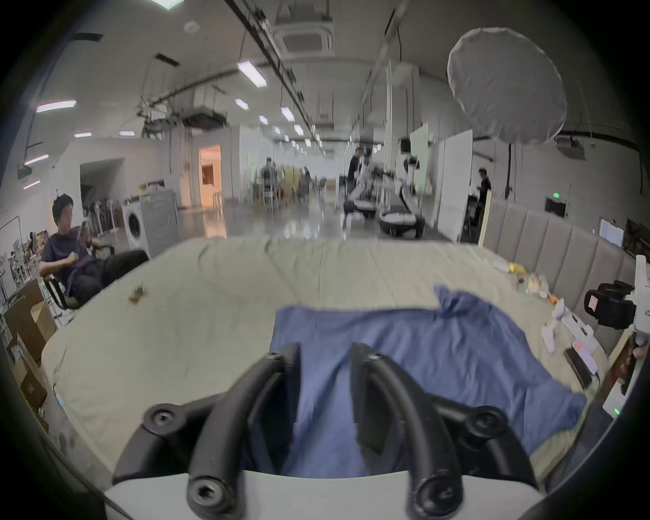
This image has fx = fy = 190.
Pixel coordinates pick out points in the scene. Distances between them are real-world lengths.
Could you work out the distance between point (x=404, y=172) and point (x=375, y=109)?
Answer:
5.36 metres
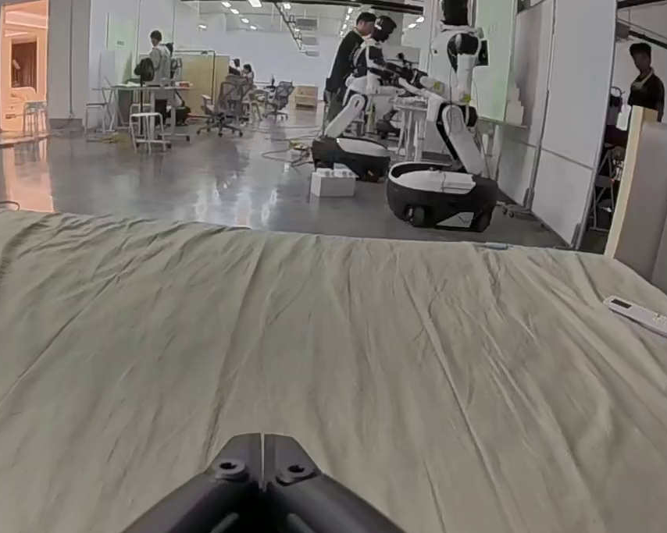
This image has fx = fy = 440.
Could you work out the distance between point (x=440, y=115) and point (x=37, y=183)?
Answer:
3.32 metres
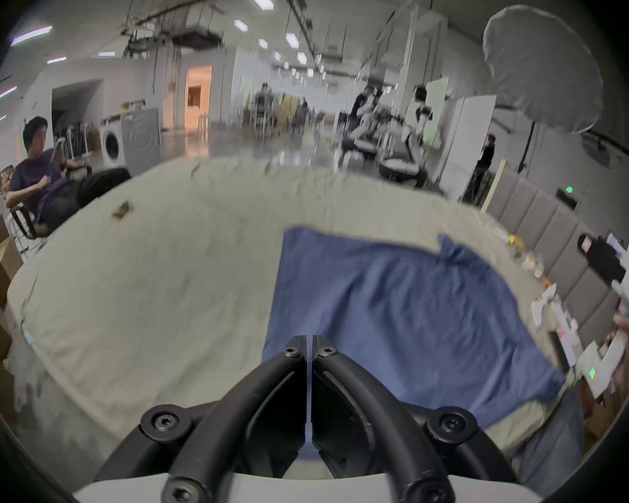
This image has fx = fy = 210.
Could you work out the distance between point (x=442, y=123) and point (x=450, y=193)?
Answer:
1.65 metres
